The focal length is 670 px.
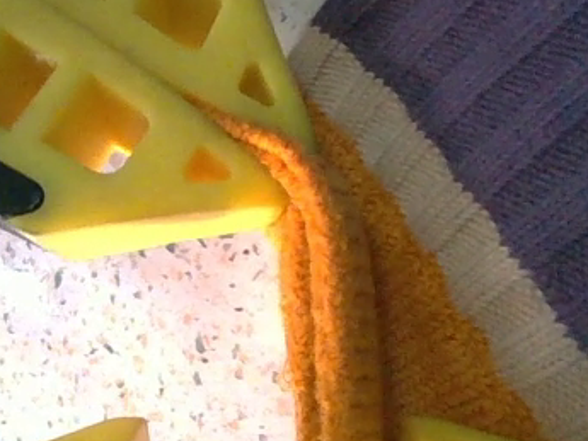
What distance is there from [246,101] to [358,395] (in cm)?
4.1

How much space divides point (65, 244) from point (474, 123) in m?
0.06

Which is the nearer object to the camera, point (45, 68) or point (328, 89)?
point (45, 68)

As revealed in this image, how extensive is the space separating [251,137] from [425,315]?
0.04 m

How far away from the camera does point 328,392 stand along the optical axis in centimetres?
8.4

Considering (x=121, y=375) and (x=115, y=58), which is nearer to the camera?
(x=115, y=58)

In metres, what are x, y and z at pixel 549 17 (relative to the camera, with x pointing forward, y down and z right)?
(0.093, -0.028, 0.036)

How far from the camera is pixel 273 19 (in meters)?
0.13

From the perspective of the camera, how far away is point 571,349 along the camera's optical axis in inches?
3.48

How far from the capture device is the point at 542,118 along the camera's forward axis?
0.09 meters

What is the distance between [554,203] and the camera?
0.298ft

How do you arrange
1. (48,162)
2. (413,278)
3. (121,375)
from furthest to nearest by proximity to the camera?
(121,375), (413,278), (48,162)

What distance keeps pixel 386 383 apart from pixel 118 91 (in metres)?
0.05

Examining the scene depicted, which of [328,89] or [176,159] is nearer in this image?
[176,159]

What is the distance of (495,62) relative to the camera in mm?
98

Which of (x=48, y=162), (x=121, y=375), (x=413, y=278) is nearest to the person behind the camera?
(x=48, y=162)

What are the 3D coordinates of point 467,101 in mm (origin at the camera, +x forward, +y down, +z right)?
(100, -18, 26)

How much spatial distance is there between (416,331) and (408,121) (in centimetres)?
3.3

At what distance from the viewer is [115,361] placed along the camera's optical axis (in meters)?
0.17

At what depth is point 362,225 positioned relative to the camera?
0.303 feet

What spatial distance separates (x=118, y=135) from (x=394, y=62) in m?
0.05

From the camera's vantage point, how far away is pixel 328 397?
0.08m

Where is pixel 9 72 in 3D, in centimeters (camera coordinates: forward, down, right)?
(8.1, -1.8, -3.5)
